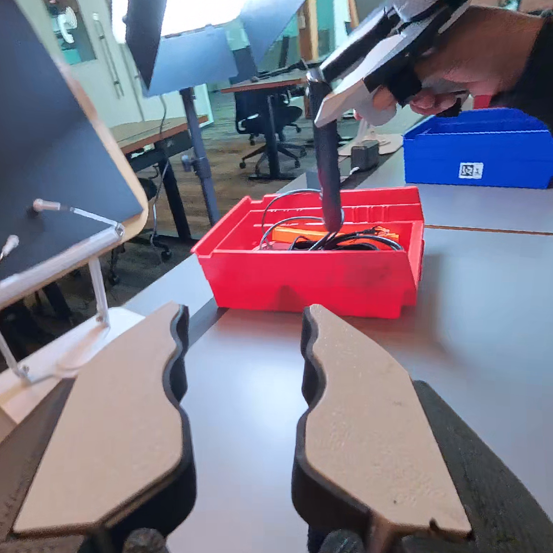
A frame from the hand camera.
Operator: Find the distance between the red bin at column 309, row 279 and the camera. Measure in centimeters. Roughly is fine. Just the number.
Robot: 51
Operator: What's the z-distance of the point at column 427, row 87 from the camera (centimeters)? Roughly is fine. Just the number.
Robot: 41
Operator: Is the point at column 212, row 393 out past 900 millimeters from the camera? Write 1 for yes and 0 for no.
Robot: 0
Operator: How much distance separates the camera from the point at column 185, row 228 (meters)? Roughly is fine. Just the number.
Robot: 2.72
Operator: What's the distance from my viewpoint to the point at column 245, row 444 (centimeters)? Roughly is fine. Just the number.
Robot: 36
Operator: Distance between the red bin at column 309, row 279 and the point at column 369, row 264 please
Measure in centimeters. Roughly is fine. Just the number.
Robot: 8
